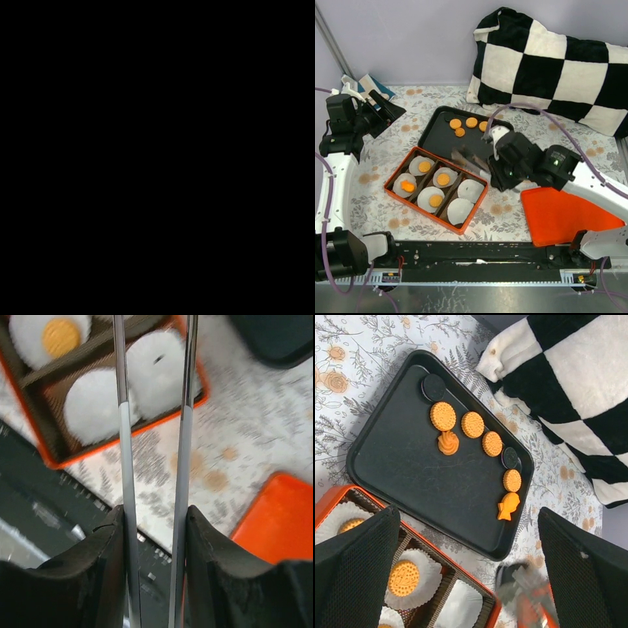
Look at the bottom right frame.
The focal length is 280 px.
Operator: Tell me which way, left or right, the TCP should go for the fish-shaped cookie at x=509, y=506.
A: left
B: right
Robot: B
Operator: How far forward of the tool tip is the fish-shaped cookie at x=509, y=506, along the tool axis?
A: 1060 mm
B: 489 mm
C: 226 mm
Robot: C
